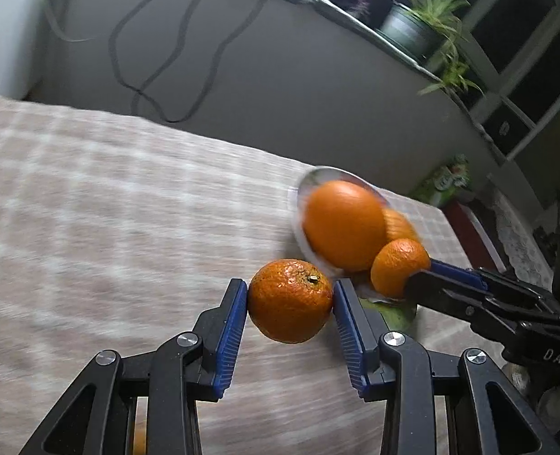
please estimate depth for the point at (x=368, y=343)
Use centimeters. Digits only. 7.7
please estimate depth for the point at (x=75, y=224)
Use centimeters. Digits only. 16.1
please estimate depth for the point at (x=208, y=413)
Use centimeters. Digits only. 13.6
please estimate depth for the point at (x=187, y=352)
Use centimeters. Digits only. 7.5
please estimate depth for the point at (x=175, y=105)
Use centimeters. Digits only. 50.9
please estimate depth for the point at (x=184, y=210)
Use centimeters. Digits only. 21.9
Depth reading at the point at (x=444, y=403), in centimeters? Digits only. 21.3
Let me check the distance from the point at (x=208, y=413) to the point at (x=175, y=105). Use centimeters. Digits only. 54.5
